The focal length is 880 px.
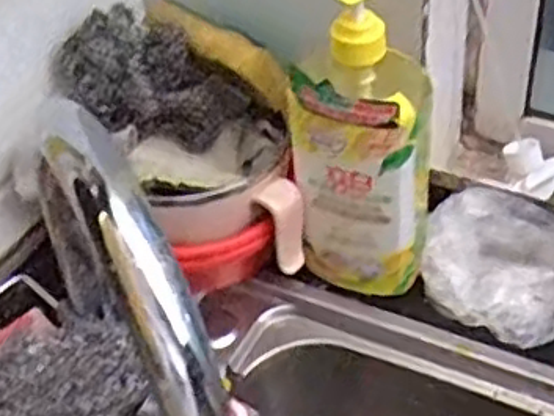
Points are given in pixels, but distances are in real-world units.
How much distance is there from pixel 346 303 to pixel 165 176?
6.67 inches

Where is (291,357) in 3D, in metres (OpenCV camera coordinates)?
(0.012, 0.119, 0.700)

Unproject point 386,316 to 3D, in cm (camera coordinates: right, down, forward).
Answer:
(8.4, 8.3, 66.6)

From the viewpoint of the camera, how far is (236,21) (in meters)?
0.70

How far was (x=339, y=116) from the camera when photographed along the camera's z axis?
575 mm

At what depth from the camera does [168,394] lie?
28.8cm

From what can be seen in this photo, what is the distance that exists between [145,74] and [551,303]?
0.35 m

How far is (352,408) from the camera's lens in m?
0.71

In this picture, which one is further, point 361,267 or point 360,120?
point 361,267

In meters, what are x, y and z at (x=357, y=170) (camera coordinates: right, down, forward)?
(0.055, -0.026, 0.601)

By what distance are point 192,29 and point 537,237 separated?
0.31 meters

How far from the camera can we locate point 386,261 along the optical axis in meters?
0.66

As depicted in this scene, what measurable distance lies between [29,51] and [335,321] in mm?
301

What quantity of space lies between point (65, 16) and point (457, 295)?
1.192 feet

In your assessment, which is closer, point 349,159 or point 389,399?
point 349,159

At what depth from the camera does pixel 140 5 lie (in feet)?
2.39

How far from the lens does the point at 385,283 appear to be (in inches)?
26.70

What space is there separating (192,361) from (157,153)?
0.40 metres

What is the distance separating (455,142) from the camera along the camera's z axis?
81.6 cm

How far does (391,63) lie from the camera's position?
1.957 ft
